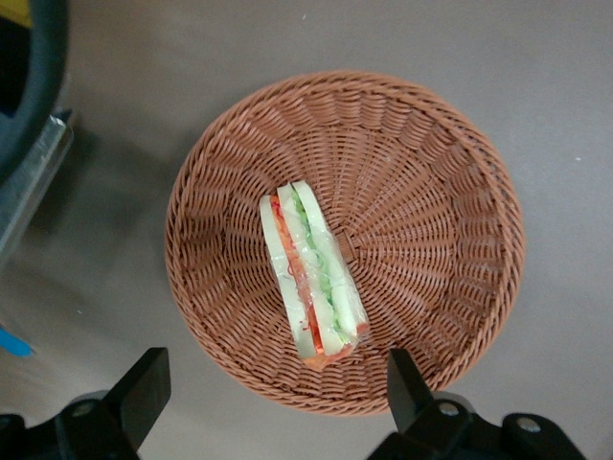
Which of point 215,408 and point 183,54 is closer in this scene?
point 183,54

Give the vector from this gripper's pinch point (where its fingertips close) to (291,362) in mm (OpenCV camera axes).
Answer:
(-5, 71, 197)

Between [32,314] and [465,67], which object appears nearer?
[465,67]

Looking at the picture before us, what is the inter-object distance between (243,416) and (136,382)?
13.10 inches

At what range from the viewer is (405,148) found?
32.4 cm

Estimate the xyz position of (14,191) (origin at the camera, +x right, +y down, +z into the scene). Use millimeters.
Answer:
(-228, -34, 286)

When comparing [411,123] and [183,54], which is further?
[183,54]

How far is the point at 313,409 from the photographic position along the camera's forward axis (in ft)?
1.109

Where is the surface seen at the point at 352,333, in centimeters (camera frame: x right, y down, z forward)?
(2.9, 6.6, 24.9)

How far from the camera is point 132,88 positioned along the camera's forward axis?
0.350 metres

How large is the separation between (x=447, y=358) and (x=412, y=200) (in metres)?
0.140

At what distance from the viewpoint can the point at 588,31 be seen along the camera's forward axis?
0.992 feet

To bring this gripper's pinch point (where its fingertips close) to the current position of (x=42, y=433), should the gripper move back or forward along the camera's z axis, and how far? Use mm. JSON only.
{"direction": "back", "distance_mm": 62}

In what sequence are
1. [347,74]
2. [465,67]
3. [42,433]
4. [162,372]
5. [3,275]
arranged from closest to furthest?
[42,433], [162,372], [347,74], [465,67], [3,275]

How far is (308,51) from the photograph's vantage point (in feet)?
1.074

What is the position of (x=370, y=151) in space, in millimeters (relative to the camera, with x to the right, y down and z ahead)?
(53, -73, 325)

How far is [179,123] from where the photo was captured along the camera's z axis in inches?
13.86

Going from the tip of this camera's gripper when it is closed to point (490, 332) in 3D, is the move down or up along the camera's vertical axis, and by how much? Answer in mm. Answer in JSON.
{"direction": "down", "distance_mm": 27}

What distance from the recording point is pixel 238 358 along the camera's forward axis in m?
0.343

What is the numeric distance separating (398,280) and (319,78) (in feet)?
0.615

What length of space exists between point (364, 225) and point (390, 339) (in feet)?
0.382

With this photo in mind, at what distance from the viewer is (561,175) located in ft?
1.072

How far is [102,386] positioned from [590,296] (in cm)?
52.1

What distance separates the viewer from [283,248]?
290 mm

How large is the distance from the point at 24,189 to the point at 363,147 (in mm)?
274

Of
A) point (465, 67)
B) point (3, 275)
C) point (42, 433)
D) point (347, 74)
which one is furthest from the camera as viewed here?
point (3, 275)

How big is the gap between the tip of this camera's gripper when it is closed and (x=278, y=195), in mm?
182
